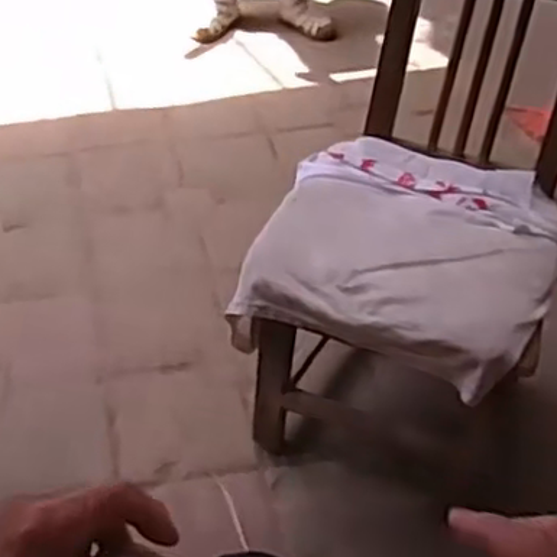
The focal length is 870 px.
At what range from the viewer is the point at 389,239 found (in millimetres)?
1108

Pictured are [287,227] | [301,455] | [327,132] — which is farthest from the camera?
[327,132]

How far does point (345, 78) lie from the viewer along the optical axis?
2.121 m

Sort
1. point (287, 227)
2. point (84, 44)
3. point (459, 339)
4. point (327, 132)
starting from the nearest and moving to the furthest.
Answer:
point (459, 339)
point (287, 227)
point (327, 132)
point (84, 44)

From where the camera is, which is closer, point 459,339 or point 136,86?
point 459,339

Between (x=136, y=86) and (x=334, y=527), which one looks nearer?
(x=334, y=527)

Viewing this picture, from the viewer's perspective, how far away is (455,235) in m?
1.131

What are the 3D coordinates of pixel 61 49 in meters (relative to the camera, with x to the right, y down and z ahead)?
(-0.557, -0.589, 2.179)

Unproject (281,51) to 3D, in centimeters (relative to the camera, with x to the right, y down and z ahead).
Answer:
(0.4, -57.0, 219.3)

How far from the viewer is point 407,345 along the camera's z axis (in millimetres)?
1026

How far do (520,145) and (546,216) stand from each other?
427 millimetres

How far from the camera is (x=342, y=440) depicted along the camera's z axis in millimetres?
1275

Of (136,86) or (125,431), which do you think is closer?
(125,431)

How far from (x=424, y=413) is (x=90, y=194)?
84.3 cm

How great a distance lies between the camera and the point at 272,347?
1172 millimetres

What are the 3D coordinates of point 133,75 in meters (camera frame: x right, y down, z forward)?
(-0.358, -0.503, 2.121)

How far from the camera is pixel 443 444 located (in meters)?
1.212

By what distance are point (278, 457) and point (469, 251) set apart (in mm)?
409

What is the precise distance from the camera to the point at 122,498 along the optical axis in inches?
15.97

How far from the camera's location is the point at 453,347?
1012 mm

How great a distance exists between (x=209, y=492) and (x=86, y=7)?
5.368ft

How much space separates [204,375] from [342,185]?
0.383 metres

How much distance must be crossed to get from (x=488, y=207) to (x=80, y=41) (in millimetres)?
1411
